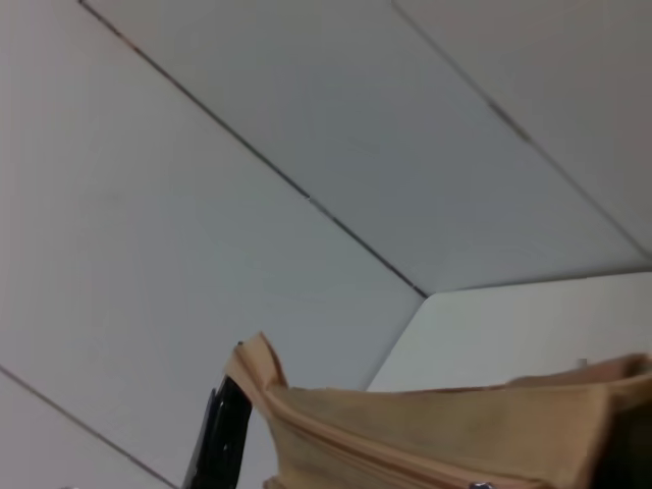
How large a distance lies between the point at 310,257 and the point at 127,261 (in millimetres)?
237

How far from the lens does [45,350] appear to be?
2.365 feet

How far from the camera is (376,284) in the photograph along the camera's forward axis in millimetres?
878

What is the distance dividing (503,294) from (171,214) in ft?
1.379

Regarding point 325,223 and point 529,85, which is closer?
point 529,85

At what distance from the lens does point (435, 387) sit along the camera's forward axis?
0.699 meters

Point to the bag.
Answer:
[438, 433]

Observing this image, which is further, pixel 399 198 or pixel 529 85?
pixel 399 198

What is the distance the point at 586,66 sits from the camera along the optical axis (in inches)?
16.22

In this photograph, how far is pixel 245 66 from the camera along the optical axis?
69.0cm

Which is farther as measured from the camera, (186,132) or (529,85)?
(186,132)

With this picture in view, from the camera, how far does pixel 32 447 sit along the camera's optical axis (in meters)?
0.705

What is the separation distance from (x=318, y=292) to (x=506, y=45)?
479mm

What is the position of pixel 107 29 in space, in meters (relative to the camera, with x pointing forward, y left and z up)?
(0.772, 0.279, 0.269)

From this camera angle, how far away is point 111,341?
0.748 metres

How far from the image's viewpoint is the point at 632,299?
532 millimetres

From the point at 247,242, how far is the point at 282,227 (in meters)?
0.054

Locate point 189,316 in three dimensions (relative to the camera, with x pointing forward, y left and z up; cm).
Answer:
(78.4, 18.1, -8.9)
